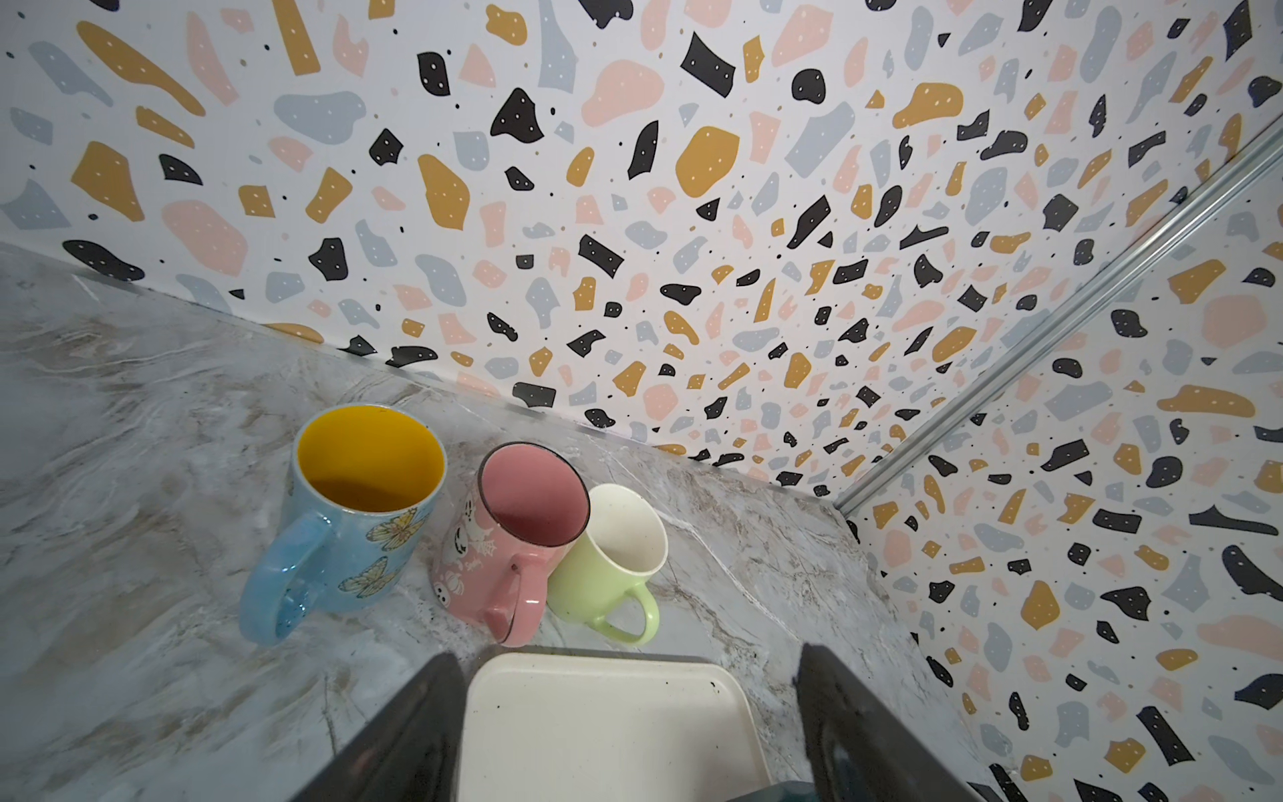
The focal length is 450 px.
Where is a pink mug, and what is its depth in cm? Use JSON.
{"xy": [523, 519], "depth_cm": 38.1}
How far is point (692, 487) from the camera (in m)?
0.65
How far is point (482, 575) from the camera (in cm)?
31.6
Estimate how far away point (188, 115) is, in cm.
34.7
